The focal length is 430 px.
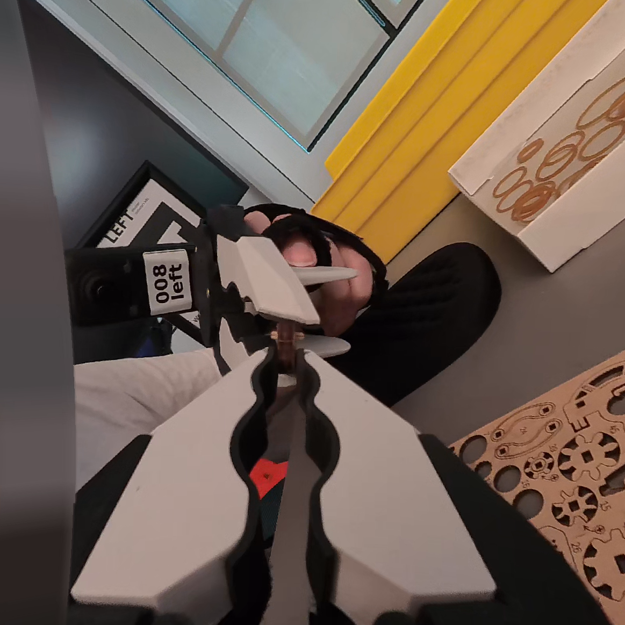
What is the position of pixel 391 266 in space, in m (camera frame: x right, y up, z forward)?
(0.082, 0.042, 0.484)

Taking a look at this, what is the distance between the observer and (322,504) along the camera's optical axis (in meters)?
0.073

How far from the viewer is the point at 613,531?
0.458 ft

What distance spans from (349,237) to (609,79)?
0.820 feet

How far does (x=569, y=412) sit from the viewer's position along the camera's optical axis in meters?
0.187

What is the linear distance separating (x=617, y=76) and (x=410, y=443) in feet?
1.245

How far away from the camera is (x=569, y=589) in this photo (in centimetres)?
6.0

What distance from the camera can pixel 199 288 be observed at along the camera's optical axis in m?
0.275

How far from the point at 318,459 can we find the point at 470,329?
20.1 cm

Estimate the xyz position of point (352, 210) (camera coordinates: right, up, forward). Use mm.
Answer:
(38, 95, 464)

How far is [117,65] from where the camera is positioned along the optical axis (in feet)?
8.221

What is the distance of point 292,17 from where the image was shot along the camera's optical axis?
2.600 meters

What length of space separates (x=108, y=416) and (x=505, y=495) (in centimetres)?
33.6

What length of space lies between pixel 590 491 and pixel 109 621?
0.553 ft

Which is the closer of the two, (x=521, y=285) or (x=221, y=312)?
(x=221, y=312)

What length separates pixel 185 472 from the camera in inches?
3.14

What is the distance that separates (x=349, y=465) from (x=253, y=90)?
2993mm

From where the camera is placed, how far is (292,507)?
1.051 ft

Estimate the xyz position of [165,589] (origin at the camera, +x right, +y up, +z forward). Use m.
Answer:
(-0.022, -0.041, 0.057)
